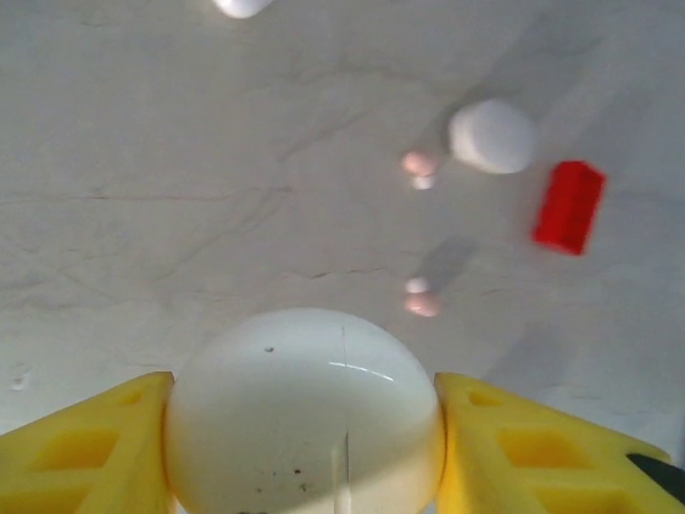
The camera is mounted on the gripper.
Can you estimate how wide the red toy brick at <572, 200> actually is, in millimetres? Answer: I'd put it at 36 mm.
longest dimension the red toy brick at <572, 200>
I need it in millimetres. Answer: Roughly 66 mm at its longest.
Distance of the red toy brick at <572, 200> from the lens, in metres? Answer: I'd say 0.339 m.
